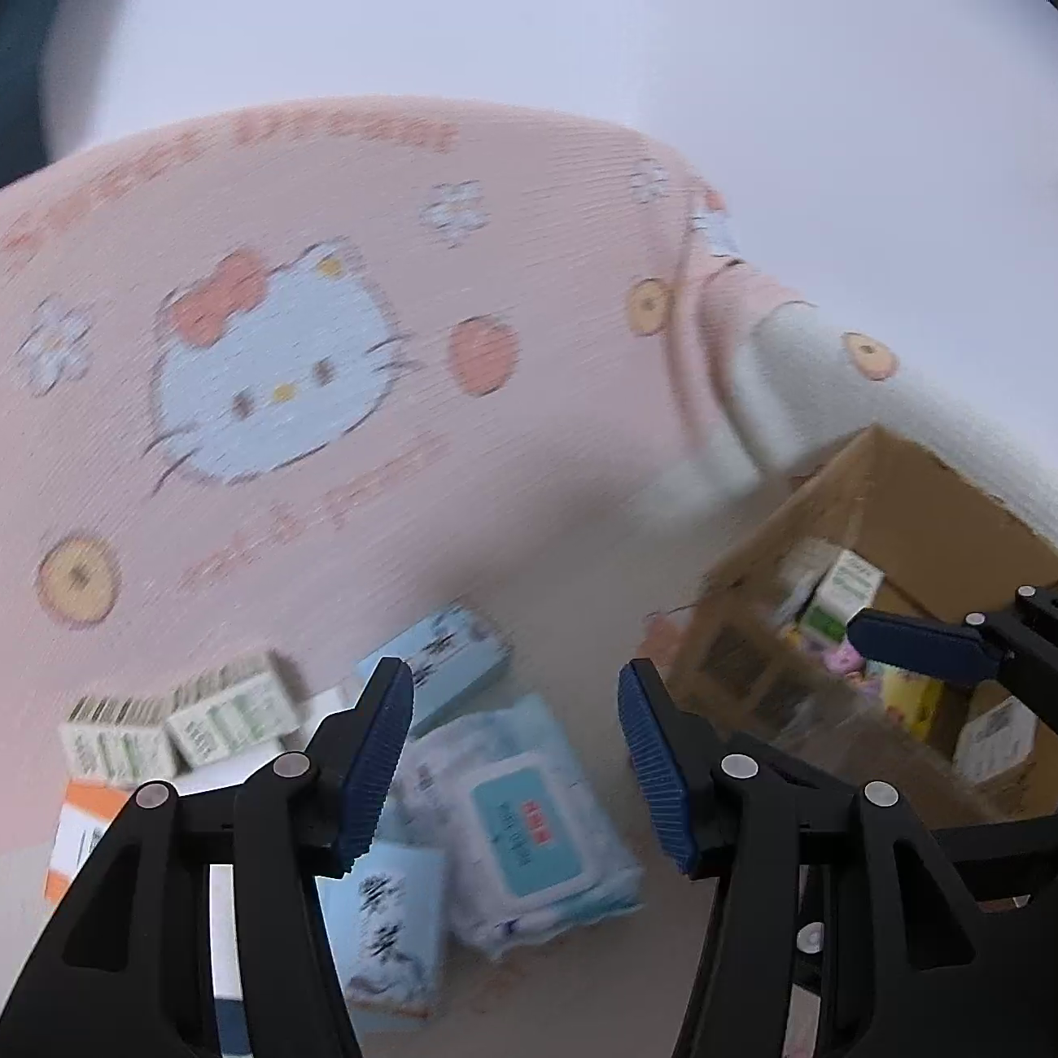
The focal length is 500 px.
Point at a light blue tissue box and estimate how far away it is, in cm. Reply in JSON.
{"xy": [444, 651], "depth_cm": 35.6}
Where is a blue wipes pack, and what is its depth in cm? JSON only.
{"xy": [533, 823], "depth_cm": 26.2}
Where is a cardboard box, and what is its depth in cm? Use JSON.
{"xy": [907, 496], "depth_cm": 35.1}
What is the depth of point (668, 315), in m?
0.500
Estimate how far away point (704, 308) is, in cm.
46.0
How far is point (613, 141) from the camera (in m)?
0.420
